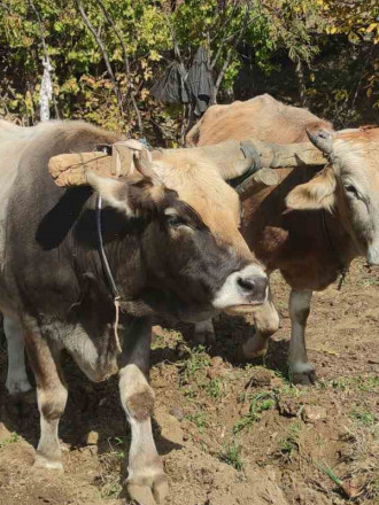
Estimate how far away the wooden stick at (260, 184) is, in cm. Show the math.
Edge pixels: (236, 191), (277, 172)
Physical size: about 23.9 cm
Size in the image = sqrt((277 - 236)^2 + (191 - 172)^2) = 45 px
Focal length: about 800 px
Distance from the camera = focal length * physical size / size in the image = 800 * 23.9 / 45 = 424.9 cm
